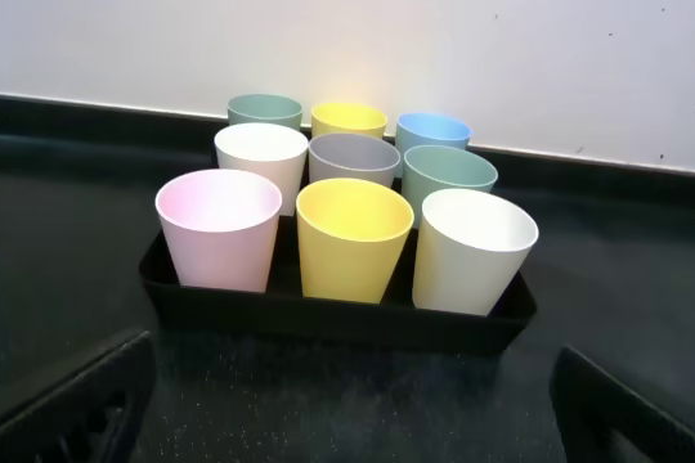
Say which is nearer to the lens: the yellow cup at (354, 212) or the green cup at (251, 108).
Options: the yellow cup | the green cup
the yellow cup
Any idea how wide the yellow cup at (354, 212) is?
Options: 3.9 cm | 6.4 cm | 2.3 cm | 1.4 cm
6.4 cm
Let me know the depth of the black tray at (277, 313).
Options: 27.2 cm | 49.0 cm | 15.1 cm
27.2 cm
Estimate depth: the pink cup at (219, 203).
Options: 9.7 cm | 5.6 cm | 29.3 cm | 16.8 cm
29.3 cm
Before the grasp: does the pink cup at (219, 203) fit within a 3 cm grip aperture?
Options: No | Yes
No
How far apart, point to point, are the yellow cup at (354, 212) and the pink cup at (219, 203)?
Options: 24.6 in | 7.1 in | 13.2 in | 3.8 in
3.8 in
